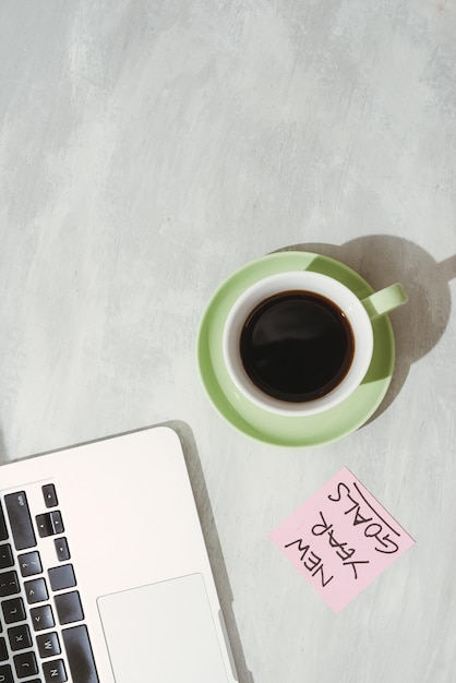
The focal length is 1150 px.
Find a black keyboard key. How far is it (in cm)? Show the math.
Position in the image: (80, 655)
Endpoints: (73, 626), (87, 682)
Span in the image = √((87 - 73)² + (682 - 626)²) = 58 px
True span ≈ 4.1 cm
Distance from the camera = focal length × true span / span in the image = 1150 × 4.1 / 58 = 81.3 cm
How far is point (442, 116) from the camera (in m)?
0.84
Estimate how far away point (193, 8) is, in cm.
86.1
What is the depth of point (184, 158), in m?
0.86
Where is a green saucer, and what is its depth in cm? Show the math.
Position in the image: (267, 419)
Endpoints: (219, 288), (355, 428)
Span in the image = √((355 - 219)² + (428 - 288)²) = 195 px
True span ≈ 13.9 cm
Distance from the camera = focal length × true span / span in the image = 1150 × 13.9 / 195 = 82.0 cm
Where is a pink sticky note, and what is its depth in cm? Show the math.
Position in the image: (342, 539)
Endpoints: (304, 576), (378, 501)
Span in the image = √((378 - 304)² + (576 - 501)²) = 105 px
True span ≈ 7.7 cm
Distance from the camera = focal length × true span / span in the image = 1150 × 7.7 / 105 = 84.3 cm
